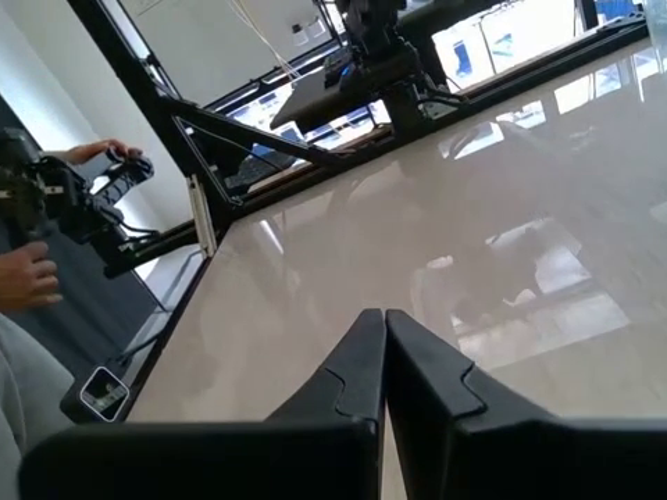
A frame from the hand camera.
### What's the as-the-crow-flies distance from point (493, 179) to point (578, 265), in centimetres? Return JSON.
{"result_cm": 19.2}

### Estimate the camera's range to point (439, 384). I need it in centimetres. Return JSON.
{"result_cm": 6.8}

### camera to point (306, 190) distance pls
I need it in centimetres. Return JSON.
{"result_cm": 77.5}

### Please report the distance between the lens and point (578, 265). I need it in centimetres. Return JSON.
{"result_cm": 33.3}

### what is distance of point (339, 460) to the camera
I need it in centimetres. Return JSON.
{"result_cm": 3.5}

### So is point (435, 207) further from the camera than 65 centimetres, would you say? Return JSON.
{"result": false}

